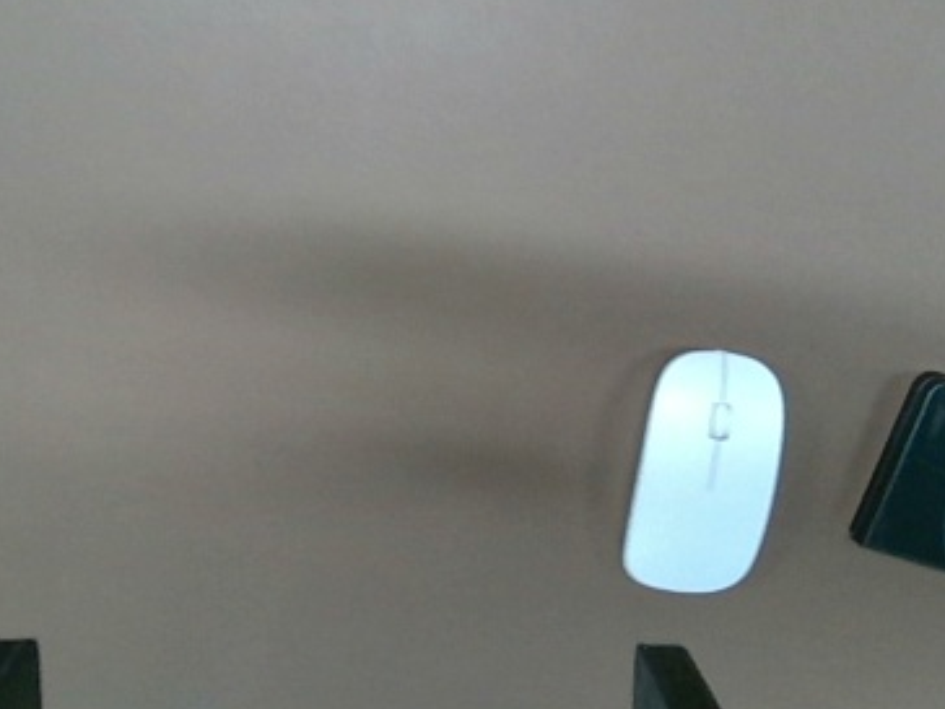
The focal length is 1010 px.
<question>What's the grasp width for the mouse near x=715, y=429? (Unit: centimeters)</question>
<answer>Roughly 6.0 cm</answer>
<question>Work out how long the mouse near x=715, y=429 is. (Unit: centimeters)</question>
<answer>Roughly 11.1 cm</answer>
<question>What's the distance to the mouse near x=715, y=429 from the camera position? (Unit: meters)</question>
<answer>Roughly 0.428 m</answer>
